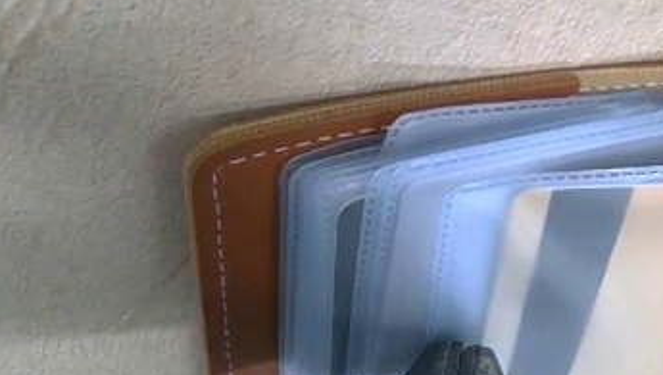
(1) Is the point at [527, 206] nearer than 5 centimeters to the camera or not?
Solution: no
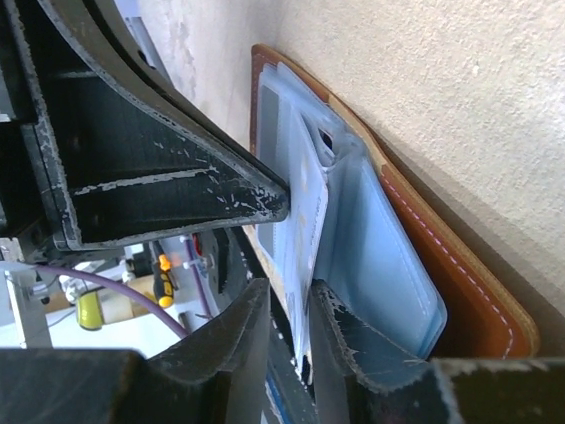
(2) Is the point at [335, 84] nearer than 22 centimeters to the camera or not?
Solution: yes
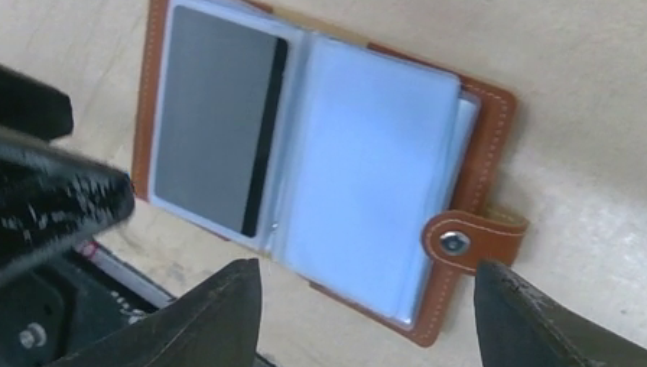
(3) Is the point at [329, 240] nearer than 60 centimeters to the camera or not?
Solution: yes
